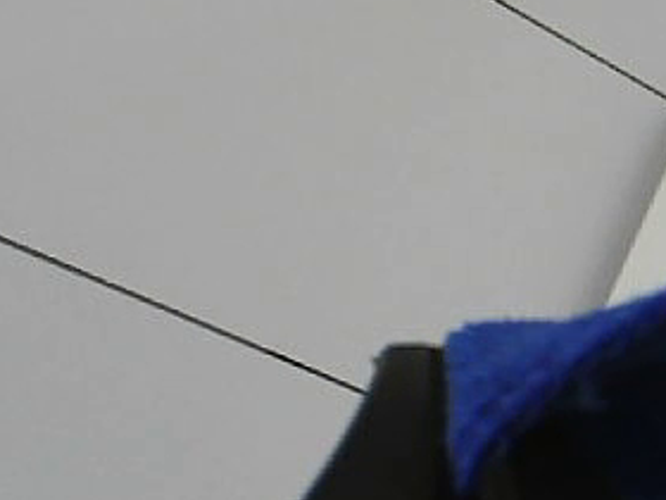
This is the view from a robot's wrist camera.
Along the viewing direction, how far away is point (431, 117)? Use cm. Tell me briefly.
108.0 cm or so.
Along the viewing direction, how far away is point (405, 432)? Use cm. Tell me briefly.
9.8 cm or so.
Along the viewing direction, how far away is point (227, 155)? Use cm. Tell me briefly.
103.9 cm or so.
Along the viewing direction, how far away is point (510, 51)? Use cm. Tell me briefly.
109.0 cm or so.
